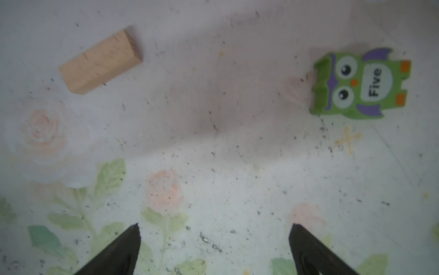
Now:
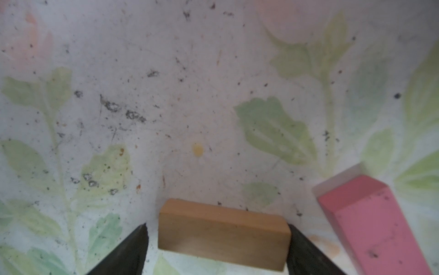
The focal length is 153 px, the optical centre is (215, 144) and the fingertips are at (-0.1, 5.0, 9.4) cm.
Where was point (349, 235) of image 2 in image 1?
out of view
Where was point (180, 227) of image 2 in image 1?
out of view
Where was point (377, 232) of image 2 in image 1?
out of view
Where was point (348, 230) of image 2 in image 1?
out of view
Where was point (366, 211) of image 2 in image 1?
out of view
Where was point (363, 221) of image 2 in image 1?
out of view
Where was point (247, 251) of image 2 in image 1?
out of view
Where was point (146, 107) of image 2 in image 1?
[225, 246]
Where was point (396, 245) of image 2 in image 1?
out of view
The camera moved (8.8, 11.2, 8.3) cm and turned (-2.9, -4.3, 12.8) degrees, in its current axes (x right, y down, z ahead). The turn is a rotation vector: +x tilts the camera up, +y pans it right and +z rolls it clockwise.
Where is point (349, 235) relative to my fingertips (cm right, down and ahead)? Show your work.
Match in image 1: out of view, so can't triangulate
Estimated depth ≈ 8.1 cm
Right of the camera ≈ 7.1 cm
Down from the camera ≈ 4.4 cm
Offset = (right, down, depth) - fingertips = (7.1, 4.4, 8.1) - (-0.1, 5.0, 9.4) = (7.2, -0.6, -1.3) cm
Would closing now pinch that exact spot? no
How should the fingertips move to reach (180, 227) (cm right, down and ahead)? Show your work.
Match in image 1: out of view, so can't triangulate
Estimated depth ≈ 8.8 cm
Right of the camera ≈ -2.0 cm
Down from the camera ≈ 4.4 cm
Offset = (right, down, depth) - fingertips = (-2.0, 4.4, 8.8) - (-0.1, 5.0, 9.4) = (-1.9, -0.6, -0.6) cm
Would closing now pinch that exact spot? yes
